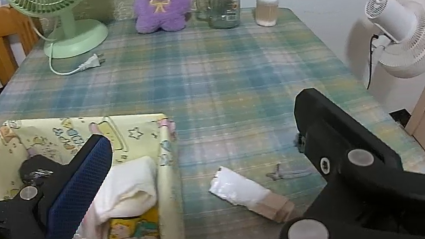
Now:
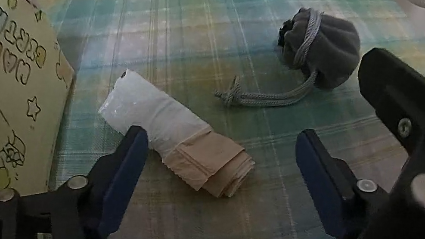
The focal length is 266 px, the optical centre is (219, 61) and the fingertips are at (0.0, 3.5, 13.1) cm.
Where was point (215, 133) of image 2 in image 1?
[273, 193]
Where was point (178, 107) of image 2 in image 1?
[253, 183]
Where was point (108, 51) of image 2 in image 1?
[197, 154]
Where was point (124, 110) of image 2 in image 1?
[225, 188]
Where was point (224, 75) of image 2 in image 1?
[270, 163]
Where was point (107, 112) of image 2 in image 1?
[214, 190]
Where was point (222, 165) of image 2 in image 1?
[281, 206]
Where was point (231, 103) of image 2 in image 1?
[278, 178]
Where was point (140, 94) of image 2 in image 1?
[231, 179]
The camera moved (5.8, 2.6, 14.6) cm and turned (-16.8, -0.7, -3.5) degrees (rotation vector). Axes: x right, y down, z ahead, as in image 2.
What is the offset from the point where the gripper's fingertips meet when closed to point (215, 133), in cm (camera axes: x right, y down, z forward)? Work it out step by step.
Match in image 1: (273, 193)
Lens distortion: too large to triangulate
Depth ~ 14.1 cm
Right of the camera = (x - centre x) * depth / focal length = (215 - 219) * 14.1 / 266 = -0.2 cm
Down from the camera = (y - centre y) * depth / focal length = (133 - 61) * 14.1 / 266 = 3.8 cm
From the fingertips = (right, down, depth) - fingertips = (-0.2, 3.8, 14.1) - (0.0, 3.5, 13.1) = (-0.2, 0.3, 1.0) cm
Between the fingers? maybe
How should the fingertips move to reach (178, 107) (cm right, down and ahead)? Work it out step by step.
Match in image 1: (253, 183)
Lens distortion: large, but it has little effect on this depth
With the camera's turn undone = (253, 183) rotated by (16.8, 0.7, 3.5) degrees = (249, 99)
Disparity in x = 249 - 178 = 71 px
Pixels from centre = 249 - 219 = 30 px
Depth = (focal length * move right - pixels from centre * move ahead) / disparity = (266 * 5.8 - 30 * 14.6) / 71 = (1542.8 - 438) / 71 = 1104.8 / 71 = 15.6 cm
Right of the camera = (x - centre x) * depth / focal length = (178 - 219) * 15.6 / 266 = -2.4 cm
Down from the camera = (y - centre y) * depth / focal length = (107 - 61) * 15.6 / 266 = 2.7 cm
From the fingertips = (right, down, depth) - fingertips = (-2.4, 2.7, 15.6) - (0.0, 3.5, 13.1) = (-2.4, -0.8, 2.5) cm
Between the fingers? no
